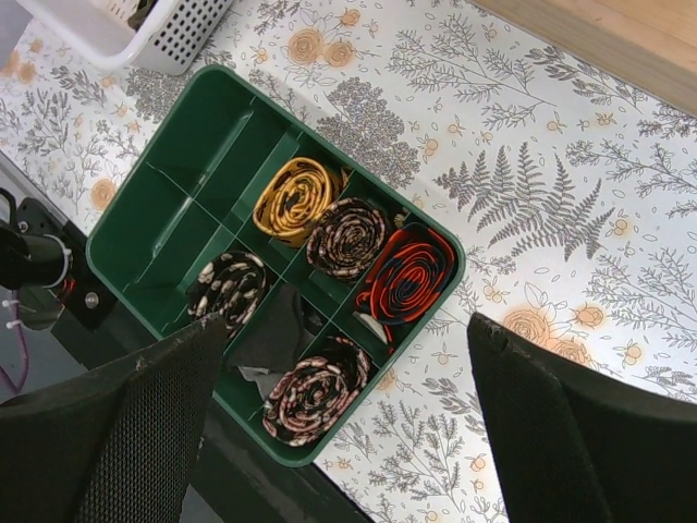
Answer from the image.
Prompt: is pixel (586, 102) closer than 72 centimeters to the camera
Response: yep

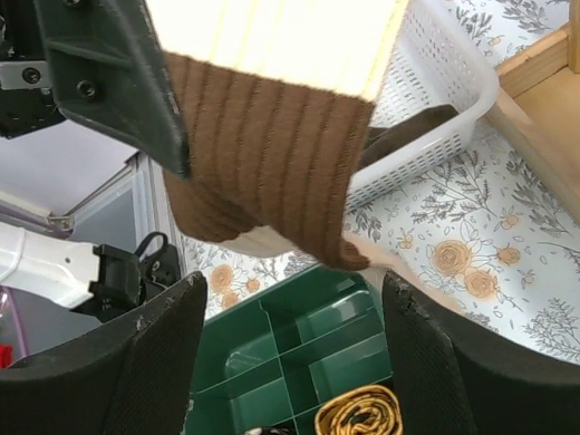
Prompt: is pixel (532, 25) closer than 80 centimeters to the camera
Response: yep

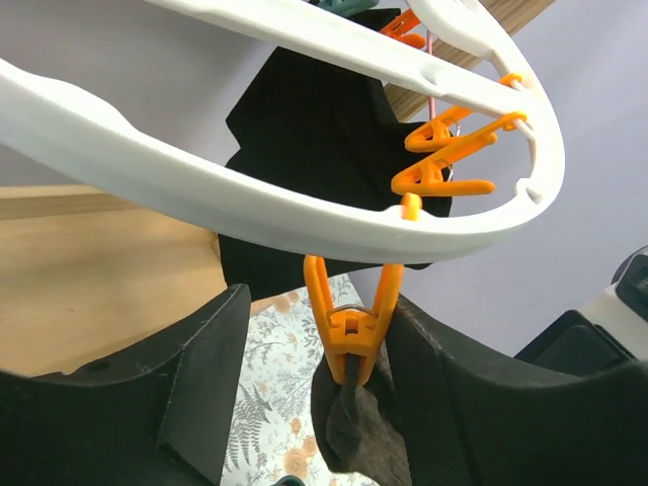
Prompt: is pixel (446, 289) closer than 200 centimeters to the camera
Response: yep

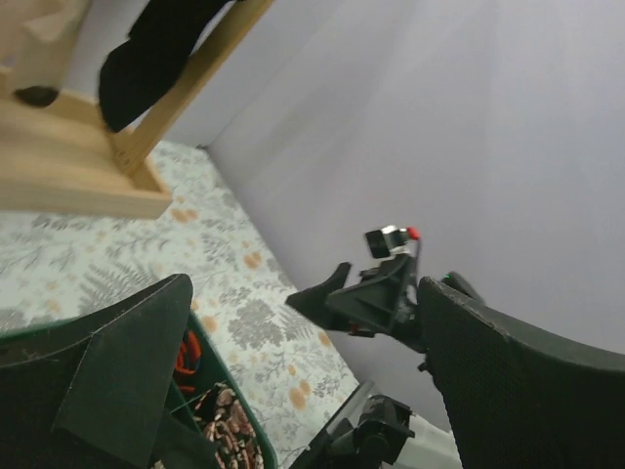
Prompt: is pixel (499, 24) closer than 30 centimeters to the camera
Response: nope

